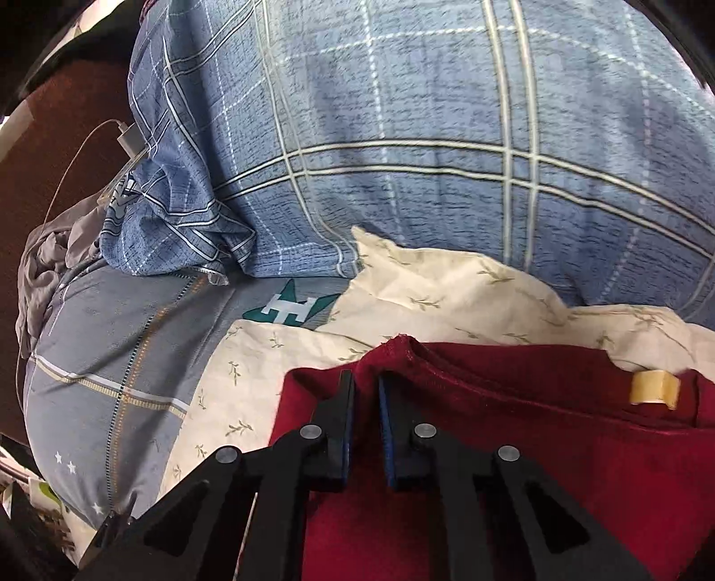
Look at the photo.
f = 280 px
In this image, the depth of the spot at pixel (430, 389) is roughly 11 centimetres.
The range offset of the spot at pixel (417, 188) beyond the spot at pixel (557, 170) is 5 centimetres.
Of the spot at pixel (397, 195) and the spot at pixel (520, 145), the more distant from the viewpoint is the spot at pixel (397, 195).
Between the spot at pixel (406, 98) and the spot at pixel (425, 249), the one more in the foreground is the spot at pixel (406, 98).
